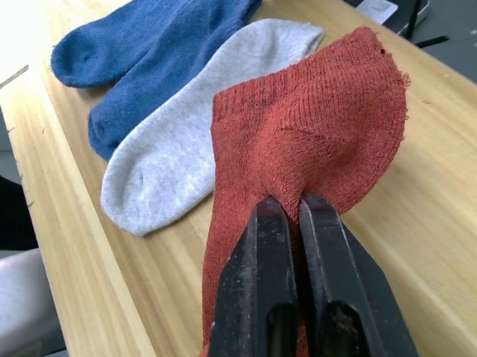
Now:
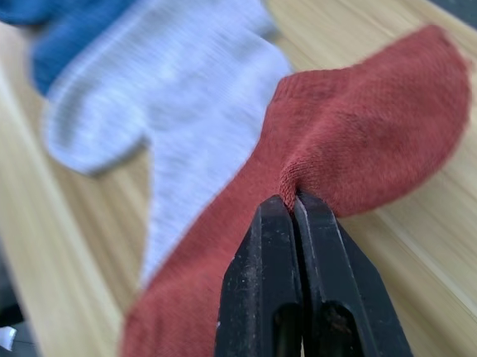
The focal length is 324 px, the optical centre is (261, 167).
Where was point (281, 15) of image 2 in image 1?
hidden
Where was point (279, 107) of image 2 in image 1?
moved
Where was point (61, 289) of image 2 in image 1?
[109, 352]
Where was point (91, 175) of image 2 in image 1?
[141, 235]
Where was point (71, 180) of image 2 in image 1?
[122, 239]
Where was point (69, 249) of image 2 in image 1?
[118, 309]
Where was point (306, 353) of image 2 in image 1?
on the gripper
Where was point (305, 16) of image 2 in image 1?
hidden
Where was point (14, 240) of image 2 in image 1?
[65, 296]
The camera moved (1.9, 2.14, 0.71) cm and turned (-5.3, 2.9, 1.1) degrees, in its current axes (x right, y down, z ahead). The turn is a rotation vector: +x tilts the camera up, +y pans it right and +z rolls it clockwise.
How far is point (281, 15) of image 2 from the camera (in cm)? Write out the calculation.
Same point in image 1: hidden, so can't triangulate
Depth ~ 21.1 cm
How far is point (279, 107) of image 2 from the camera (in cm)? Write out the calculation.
Same point in image 1: it moved, so can't triangulate
Depth ~ 13.4 cm
